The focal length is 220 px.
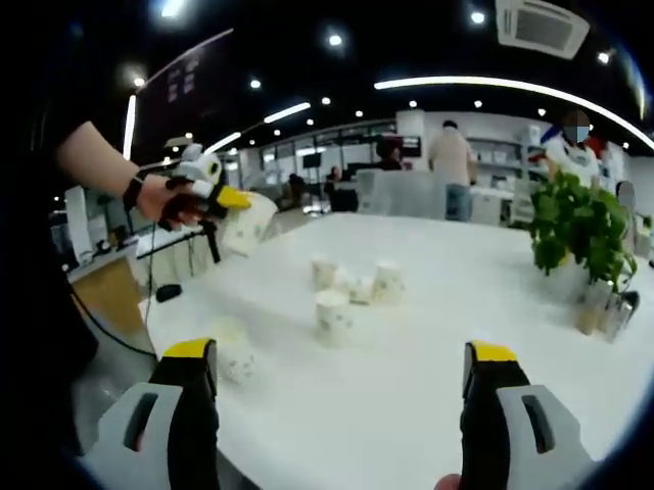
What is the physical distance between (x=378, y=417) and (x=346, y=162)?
572.3 centimetres

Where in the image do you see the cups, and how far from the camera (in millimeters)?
[333,313], 319 millimeters

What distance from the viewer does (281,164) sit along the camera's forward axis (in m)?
5.283

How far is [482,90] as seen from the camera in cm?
273.5

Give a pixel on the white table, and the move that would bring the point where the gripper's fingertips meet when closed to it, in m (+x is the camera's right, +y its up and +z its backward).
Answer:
(492, 306), offset (0.320, -0.070, -0.243)

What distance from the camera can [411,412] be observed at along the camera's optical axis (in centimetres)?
20.4

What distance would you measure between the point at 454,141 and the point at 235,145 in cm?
542.9

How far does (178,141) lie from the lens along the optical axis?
3.951 m

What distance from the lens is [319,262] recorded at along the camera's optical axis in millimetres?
474

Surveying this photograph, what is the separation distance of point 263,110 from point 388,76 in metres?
2.919

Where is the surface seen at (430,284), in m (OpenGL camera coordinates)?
(0.227, -0.087, -0.494)

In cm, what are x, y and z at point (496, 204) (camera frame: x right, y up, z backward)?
(196.2, 54.9, -214.2)

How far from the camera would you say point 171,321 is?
1.290 feet

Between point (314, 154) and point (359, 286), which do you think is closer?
point (359, 286)

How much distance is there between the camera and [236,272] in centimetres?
64.7

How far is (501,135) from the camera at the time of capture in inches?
129.42

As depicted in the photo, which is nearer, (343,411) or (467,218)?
(343,411)

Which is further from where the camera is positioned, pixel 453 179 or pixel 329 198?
pixel 329 198

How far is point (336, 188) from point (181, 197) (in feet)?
15.286
